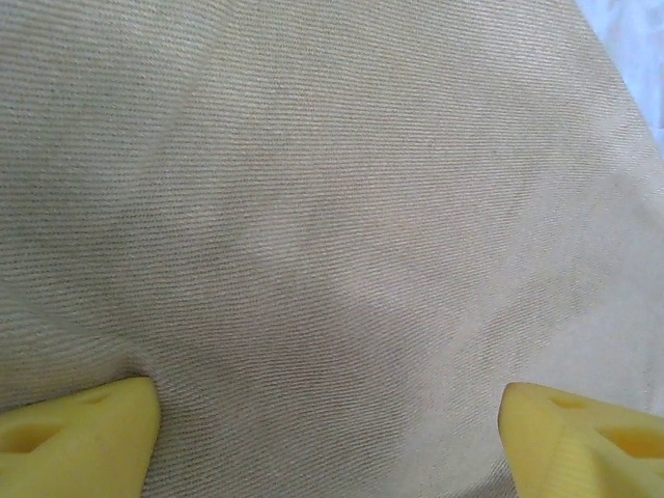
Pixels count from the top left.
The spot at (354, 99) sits 0.124 m from the camera.
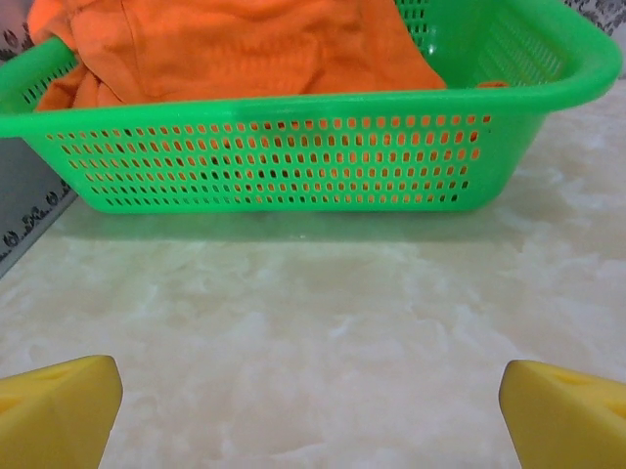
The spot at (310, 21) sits 0.326 m from the camera.
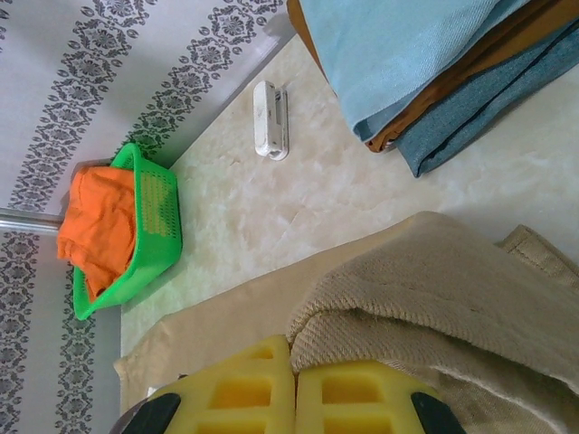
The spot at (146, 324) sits 0.728 m from the camera.
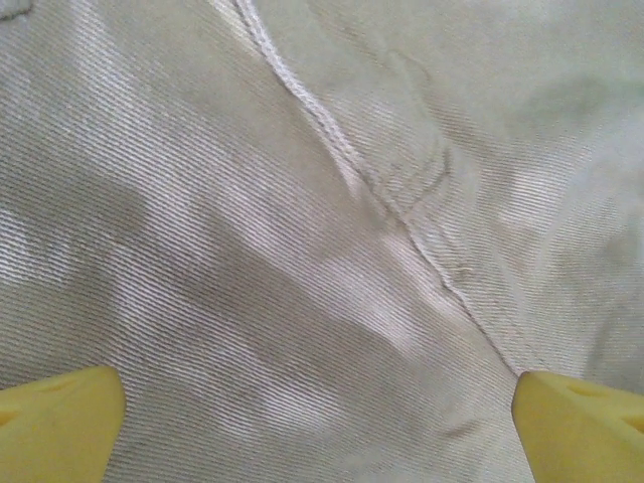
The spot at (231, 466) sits 0.124 m from the camera.
